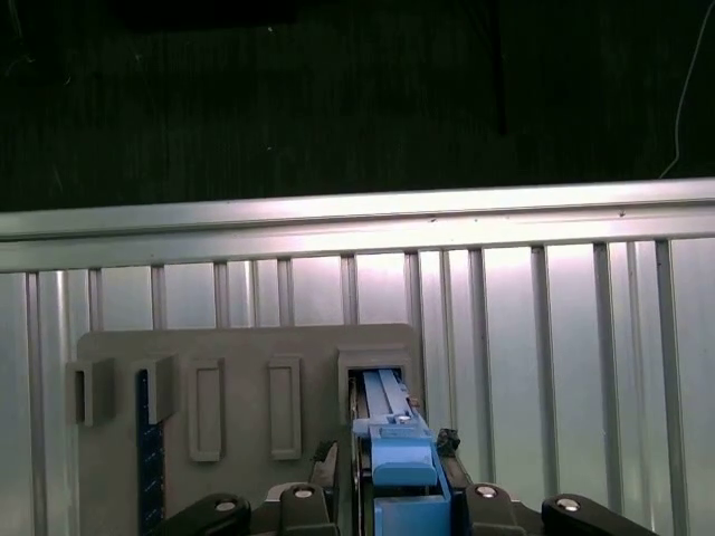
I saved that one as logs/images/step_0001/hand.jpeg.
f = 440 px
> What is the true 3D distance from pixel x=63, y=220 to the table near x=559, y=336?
31.8 centimetres
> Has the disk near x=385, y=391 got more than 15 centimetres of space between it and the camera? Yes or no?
Yes
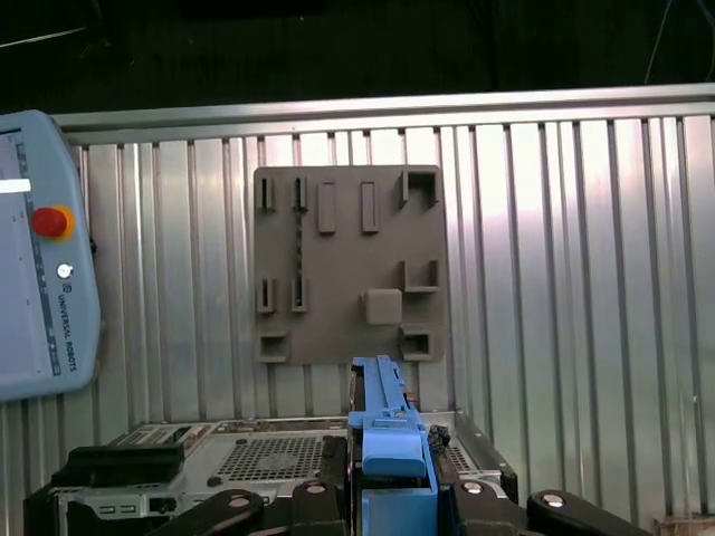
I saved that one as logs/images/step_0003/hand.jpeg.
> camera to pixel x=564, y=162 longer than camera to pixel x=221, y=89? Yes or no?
No
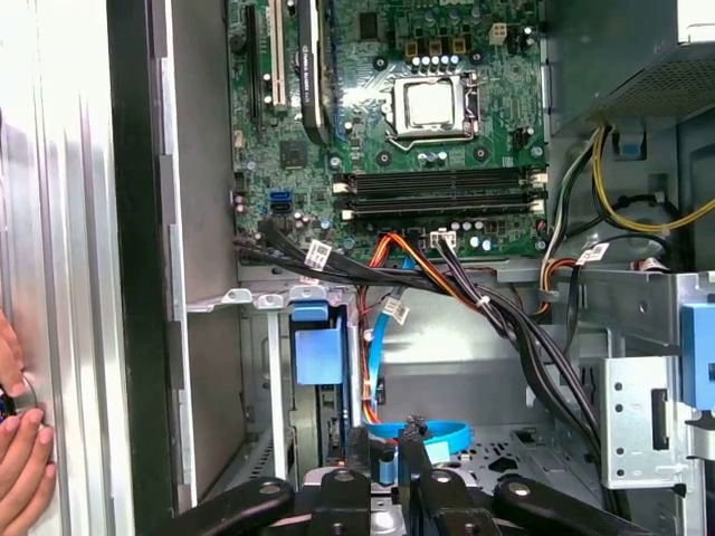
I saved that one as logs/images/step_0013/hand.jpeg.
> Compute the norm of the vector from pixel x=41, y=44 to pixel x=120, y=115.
27.5 centimetres
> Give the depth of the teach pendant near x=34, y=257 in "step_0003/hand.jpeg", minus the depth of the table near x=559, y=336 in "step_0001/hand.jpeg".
17.6 centimetres
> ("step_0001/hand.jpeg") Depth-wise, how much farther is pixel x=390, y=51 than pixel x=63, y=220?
81.9 centimetres
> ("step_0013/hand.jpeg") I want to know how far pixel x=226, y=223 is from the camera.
33.0 centimetres
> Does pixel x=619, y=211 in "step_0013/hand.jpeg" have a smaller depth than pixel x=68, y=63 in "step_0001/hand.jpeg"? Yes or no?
Yes
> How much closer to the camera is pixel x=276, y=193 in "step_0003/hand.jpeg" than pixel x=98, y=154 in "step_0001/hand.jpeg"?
60.4 centimetres
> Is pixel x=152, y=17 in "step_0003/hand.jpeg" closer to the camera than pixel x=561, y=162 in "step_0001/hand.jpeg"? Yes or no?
No
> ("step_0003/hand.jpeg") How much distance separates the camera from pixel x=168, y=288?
48.9 centimetres
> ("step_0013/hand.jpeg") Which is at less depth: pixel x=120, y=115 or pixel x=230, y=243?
Pixel x=120, y=115
